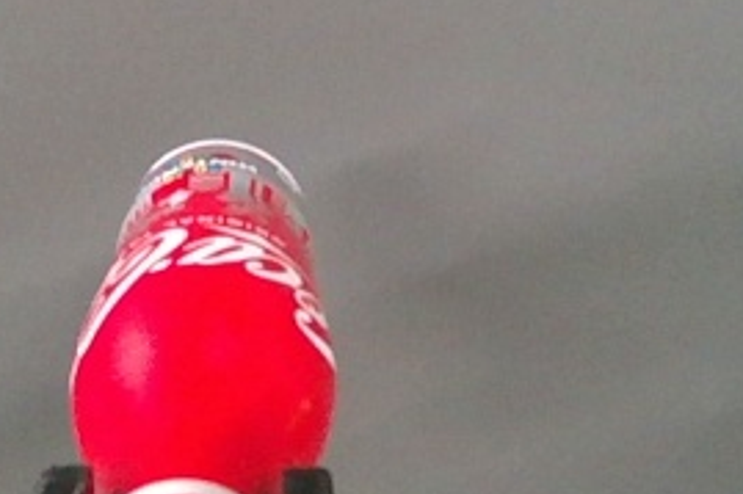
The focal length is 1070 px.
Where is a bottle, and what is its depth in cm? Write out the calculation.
Pixel: (205, 368)
Edge pixels: (78, 444), (324, 444)
Size in the image = 324 - 78 = 246 px
Real size ≈ 4.1 cm
Distance = focal length · real size / size in the image = 1070 · 4.1 / 246 = 17.8 cm
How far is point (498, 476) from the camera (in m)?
0.479
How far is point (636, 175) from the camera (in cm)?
45.3
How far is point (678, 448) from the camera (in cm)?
48.3
